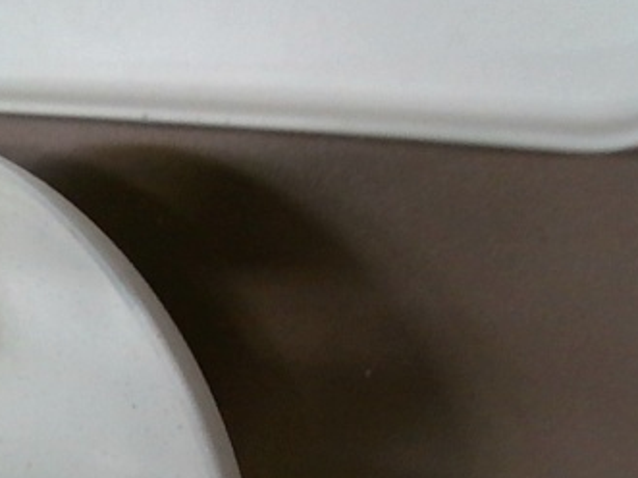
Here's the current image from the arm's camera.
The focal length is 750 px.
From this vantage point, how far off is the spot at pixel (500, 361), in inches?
Approx. 6.6 inches.

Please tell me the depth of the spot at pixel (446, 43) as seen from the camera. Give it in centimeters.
Approx. 16.0 centimeters.

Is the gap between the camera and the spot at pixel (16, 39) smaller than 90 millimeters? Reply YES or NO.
NO.

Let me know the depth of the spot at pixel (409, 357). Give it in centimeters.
Approx. 17.6 centimeters.

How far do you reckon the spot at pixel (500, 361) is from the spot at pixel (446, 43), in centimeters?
Approx. 7.0 centimeters.

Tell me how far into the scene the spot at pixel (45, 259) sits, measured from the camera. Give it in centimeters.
Approx. 17.9 centimeters.

